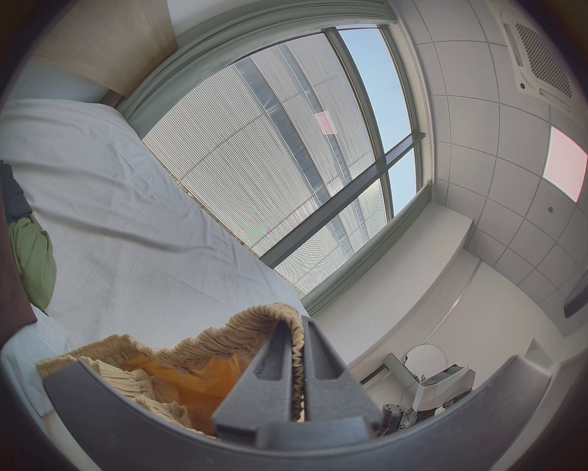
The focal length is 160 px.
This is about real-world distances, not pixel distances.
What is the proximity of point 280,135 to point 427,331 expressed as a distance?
3.050 meters

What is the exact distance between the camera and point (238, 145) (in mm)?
957

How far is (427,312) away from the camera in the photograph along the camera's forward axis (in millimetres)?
1821

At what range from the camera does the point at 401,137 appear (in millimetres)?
1587

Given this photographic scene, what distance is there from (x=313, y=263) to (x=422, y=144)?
226.8 cm

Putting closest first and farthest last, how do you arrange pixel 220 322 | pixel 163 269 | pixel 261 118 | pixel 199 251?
1. pixel 163 269
2. pixel 220 322
3. pixel 199 251
4. pixel 261 118

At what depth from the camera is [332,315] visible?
188.1cm

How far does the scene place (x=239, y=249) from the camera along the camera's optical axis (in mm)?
1026

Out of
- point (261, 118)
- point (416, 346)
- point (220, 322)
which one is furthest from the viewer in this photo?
point (416, 346)

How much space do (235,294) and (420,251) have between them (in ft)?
7.643

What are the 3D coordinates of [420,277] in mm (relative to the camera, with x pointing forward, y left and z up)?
(1631, -1605, -526)

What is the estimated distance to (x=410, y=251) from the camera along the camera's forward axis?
190.0 centimetres

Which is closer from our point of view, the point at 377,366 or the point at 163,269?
the point at 163,269

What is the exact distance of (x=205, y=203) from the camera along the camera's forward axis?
102.5cm

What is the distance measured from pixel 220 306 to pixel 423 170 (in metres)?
2.951

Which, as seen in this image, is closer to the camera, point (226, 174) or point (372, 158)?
point (226, 174)

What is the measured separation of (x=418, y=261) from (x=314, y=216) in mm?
1571

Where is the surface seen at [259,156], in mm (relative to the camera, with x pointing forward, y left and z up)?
(1060, 246, 573)

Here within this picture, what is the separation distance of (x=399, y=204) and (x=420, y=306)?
159.2 centimetres

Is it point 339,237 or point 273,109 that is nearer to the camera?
point 273,109

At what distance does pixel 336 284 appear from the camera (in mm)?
1837

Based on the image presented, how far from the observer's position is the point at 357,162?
1472 millimetres

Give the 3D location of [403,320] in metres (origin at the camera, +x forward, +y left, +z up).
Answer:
(1.559, -1.343, -1.040)
